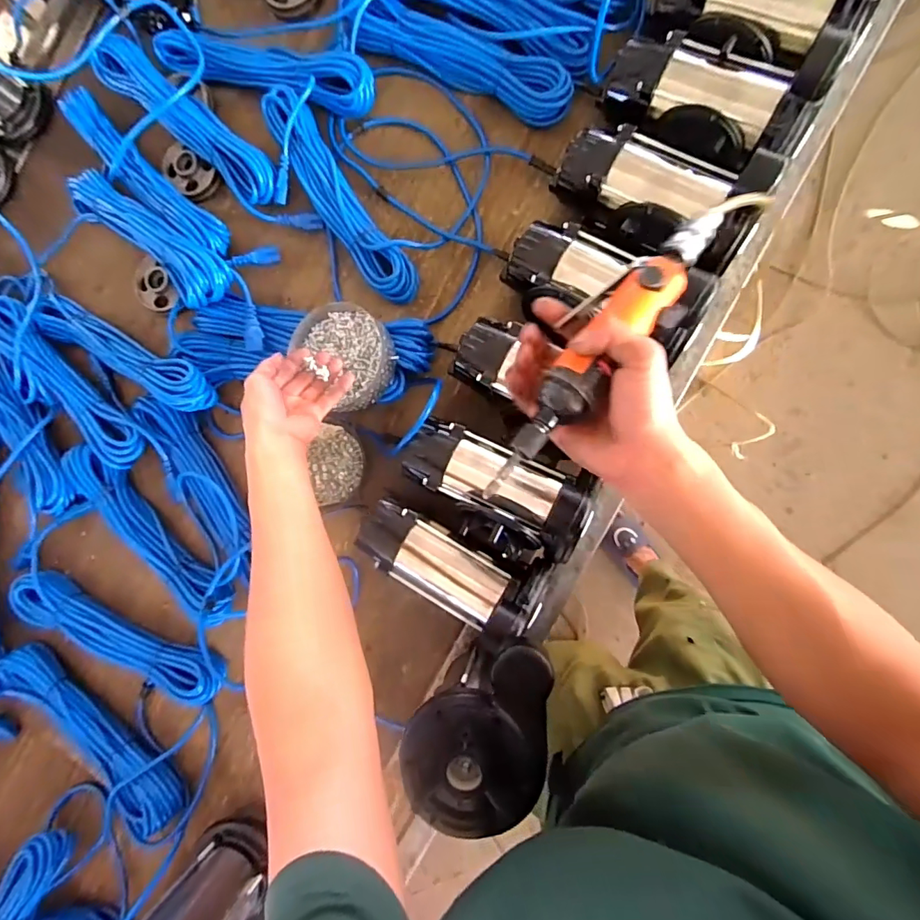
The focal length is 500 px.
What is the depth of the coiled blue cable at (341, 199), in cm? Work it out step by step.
Edges: (268, 91), (408, 303)
Actual size ~ 35.9 cm
Size in the image = sqrt((408 - 268)**2 + (303 - 91)**2) = 254 px
Distance from the camera = focal length * actual size / size in the image = 500 * 35.9 / 254 = 70.7 cm
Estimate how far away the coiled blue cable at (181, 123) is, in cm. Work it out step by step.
Edges: (98, 46), (273, 196)
Actual size ~ 33.6 cm
Size in the image = sqrt((273 - 98)**2 + (196 - 46)**2) = 230 px
Distance from the camera = focal length * actual size / size in the image = 500 * 33.6 / 230 = 73.0 cm
